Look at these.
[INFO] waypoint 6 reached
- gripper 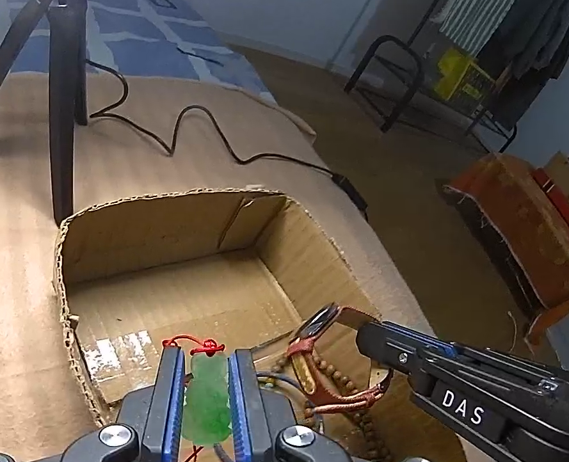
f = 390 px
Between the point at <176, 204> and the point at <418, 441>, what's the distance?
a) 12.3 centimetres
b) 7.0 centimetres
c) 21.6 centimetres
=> c)
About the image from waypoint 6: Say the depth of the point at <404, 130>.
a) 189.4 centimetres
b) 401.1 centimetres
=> a)
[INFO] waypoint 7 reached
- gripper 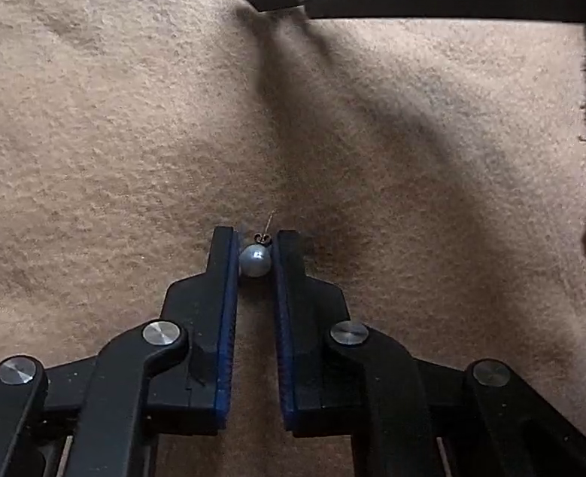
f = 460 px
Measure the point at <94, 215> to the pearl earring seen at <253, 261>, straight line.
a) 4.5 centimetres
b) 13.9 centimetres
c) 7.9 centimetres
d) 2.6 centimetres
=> a)
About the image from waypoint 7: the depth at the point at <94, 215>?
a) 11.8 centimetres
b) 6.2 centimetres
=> a)
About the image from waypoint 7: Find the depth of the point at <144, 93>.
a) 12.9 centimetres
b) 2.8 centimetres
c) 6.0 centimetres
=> a)
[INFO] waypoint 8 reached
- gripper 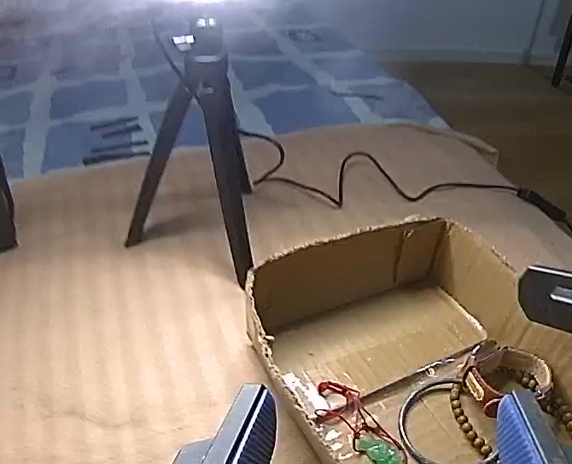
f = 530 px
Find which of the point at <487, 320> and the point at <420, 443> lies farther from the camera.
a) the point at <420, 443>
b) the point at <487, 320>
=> b)
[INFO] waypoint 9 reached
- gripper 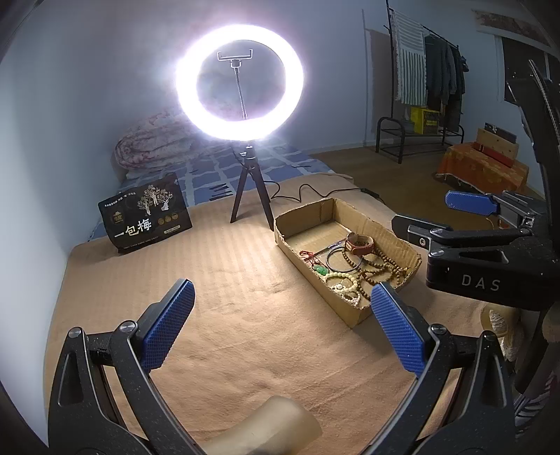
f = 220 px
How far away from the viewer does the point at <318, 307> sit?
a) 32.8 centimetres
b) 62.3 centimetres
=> a)
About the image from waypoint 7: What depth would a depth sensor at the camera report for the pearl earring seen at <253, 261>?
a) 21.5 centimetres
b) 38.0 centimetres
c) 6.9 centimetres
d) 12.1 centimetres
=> d)
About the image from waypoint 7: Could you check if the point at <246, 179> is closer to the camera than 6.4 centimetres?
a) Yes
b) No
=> b)
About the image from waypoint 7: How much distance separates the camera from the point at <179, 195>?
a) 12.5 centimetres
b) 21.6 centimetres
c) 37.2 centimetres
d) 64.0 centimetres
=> a)
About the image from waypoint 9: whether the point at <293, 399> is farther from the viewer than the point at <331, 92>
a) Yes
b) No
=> b)
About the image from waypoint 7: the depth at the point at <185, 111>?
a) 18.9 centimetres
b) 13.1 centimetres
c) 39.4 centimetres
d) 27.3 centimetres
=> b)
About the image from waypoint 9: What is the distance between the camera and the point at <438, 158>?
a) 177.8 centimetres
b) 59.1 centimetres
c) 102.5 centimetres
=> a)
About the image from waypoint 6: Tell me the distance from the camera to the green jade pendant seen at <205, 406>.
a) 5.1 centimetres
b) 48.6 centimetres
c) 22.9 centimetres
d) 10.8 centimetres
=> d)
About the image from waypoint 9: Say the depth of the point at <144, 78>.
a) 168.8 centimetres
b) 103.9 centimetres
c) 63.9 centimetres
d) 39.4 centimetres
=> b)
